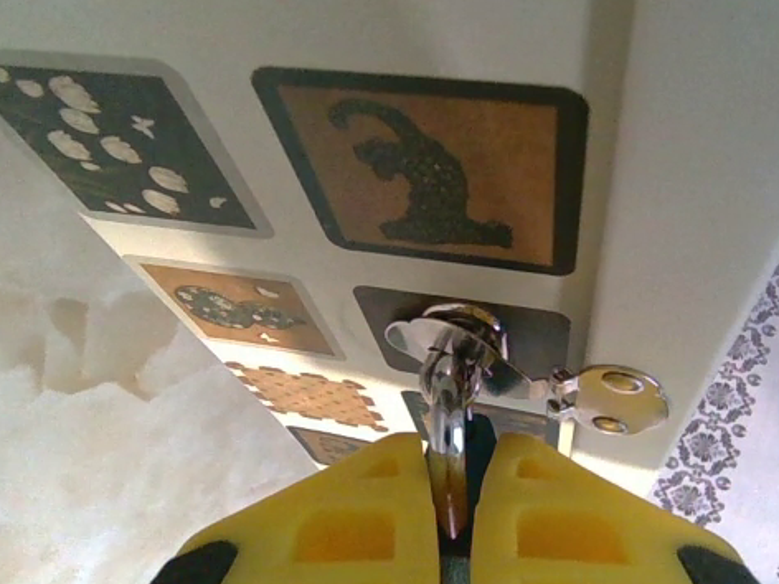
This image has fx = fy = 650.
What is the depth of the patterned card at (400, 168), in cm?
6.3
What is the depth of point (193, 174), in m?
0.071
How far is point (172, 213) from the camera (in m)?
0.081
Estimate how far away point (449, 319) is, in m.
0.080
